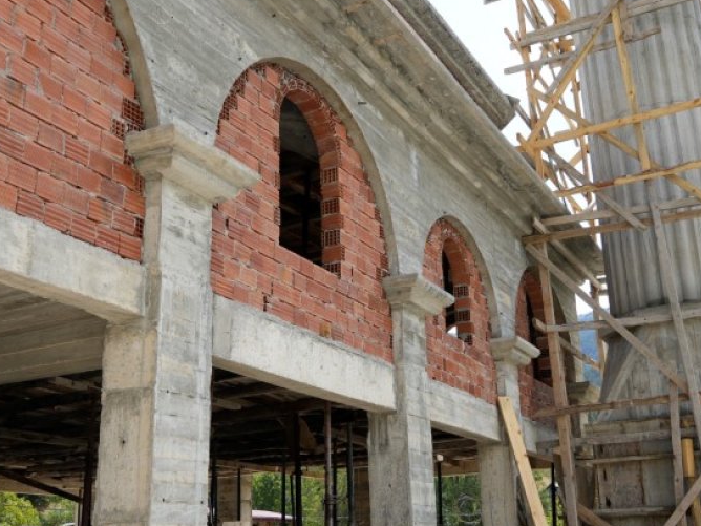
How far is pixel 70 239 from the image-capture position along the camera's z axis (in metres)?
4.90

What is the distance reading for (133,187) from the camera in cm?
551

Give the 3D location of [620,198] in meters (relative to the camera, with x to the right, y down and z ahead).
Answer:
(3.76, -0.89, 12.58)

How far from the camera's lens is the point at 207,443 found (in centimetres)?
555

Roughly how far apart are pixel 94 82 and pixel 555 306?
33.8ft

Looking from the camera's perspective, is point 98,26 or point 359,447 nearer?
point 98,26

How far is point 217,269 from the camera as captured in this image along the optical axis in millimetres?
6069

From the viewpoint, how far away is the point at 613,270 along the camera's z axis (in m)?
12.5

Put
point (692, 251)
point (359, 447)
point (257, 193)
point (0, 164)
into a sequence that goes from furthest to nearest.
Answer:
point (359, 447)
point (692, 251)
point (257, 193)
point (0, 164)

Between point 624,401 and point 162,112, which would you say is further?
point 624,401

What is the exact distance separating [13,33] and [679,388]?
8680mm

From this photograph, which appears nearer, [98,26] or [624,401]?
[98,26]

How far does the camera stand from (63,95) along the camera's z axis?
517 cm

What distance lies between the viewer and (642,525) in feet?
35.3

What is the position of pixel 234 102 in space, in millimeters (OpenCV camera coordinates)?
(-872, -1204, 6682)

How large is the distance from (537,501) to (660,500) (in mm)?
1755

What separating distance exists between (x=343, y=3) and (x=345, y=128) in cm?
121

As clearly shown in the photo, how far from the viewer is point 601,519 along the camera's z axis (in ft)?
36.1

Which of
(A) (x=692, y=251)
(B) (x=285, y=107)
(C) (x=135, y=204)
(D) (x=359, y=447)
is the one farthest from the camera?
(D) (x=359, y=447)

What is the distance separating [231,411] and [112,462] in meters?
5.09

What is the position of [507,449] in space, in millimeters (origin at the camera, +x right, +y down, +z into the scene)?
(1893, 2260, 10841)

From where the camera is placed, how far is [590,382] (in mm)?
14128

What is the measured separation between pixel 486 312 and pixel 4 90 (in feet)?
24.7
